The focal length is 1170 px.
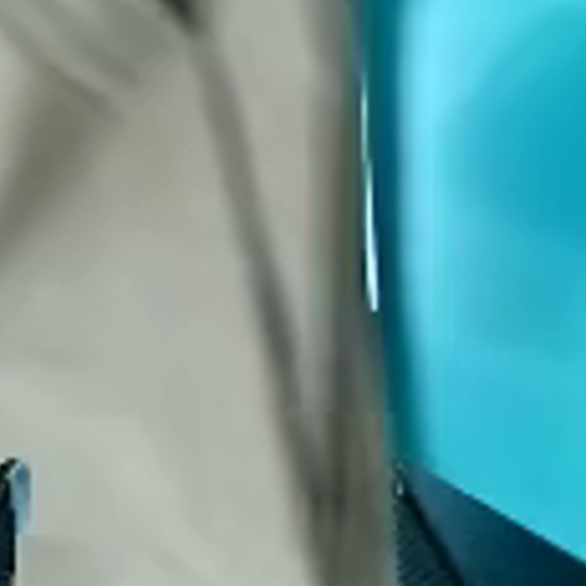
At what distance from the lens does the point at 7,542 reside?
154 millimetres

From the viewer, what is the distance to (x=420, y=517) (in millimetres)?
150

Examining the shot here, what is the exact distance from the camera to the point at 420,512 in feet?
0.494

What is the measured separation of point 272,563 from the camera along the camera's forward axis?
25.3 centimetres
